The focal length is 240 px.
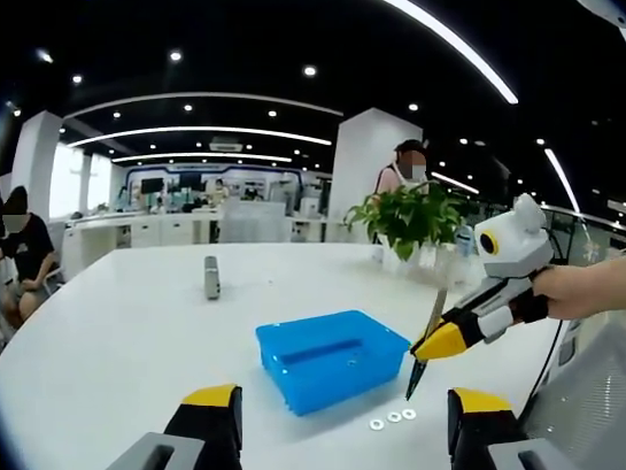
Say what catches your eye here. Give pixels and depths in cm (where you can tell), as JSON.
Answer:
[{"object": "tweezers", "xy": [414, 378], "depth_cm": 19.2}, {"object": "white table", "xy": [139, 331]}]

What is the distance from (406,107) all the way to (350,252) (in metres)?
3.08

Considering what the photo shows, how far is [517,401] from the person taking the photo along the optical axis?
0.576 feet

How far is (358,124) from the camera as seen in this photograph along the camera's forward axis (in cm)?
336.3

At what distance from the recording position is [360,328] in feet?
1.14

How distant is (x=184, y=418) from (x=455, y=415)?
10.6 centimetres

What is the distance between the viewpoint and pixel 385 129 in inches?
122.65

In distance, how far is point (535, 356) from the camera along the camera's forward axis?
266 mm

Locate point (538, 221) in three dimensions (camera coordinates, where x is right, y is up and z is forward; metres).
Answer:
(0.212, 0.024, 0.158)

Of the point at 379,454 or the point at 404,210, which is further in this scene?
the point at 404,210

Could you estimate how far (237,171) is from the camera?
5.15m

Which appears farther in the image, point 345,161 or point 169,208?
point 169,208

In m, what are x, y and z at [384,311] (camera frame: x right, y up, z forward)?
(0.152, -0.164, 0.484)

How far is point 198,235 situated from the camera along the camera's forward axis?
2.62 metres

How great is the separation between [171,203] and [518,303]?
557.0cm

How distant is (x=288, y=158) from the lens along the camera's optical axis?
532.5 centimetres

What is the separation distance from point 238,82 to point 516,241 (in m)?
3.87

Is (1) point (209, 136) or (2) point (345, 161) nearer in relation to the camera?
(2) point (345, 161)
